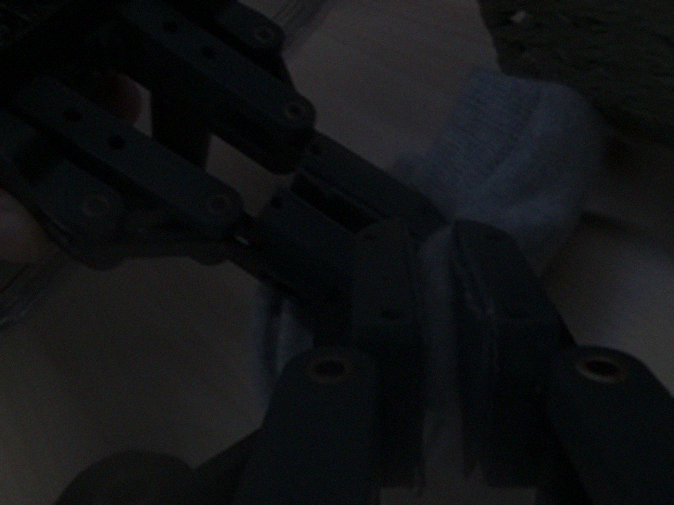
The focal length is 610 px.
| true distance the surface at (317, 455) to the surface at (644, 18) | 10.8 centimetres |
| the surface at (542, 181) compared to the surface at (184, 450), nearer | The surface at (542, 181) |
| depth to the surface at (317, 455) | 5.6 centimetres |
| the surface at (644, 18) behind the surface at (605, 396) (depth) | 5.3 centimetres |
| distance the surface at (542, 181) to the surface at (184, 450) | 11.6 centimetres |
